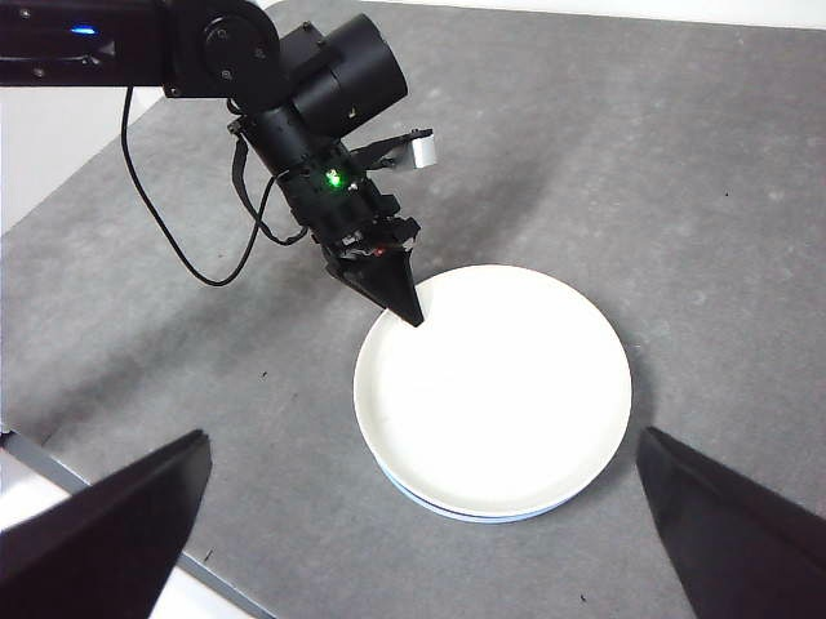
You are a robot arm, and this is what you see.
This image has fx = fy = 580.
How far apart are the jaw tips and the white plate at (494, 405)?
approximately 334 mm

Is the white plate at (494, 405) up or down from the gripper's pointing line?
down

